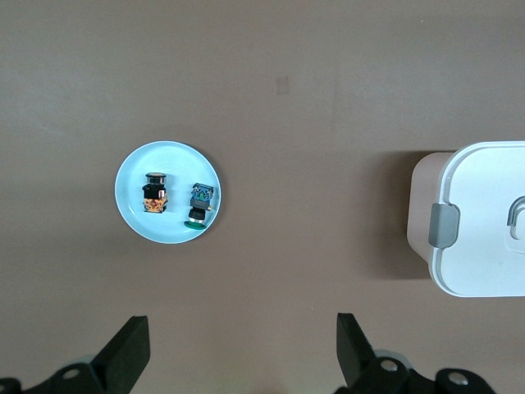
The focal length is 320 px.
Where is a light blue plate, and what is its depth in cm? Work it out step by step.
Pixel: (186, 168)
Opposite edges: (168, 141), (168, 243)
Apparent size = 243 - 141 = 102 px
Physical size ≈ 18.4 cm
Depth = focal length * physical size / apparent size = 320 * 18.4 / 102 = 57.7 cm
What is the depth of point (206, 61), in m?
0.537
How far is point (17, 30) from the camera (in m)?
0.513
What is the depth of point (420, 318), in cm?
66.2
